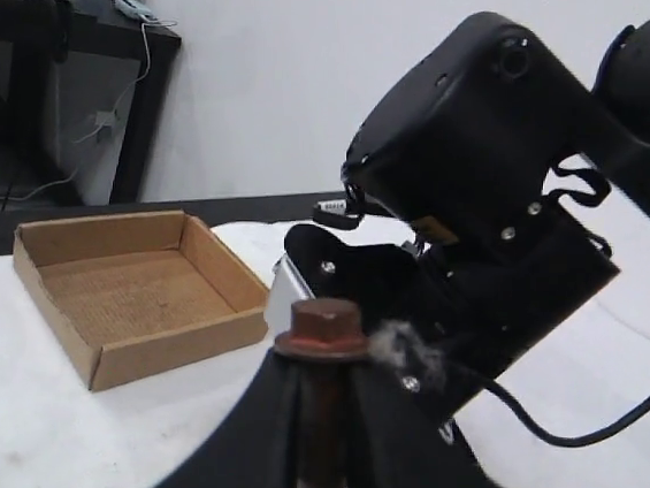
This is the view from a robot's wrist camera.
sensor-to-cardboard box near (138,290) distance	19.1 inches
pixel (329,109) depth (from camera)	42.8 inches
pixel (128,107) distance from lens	58.2 inches
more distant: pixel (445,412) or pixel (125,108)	pixel (125,108)
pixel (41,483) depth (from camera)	12.4 inches
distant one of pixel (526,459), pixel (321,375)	pixel (526,459)
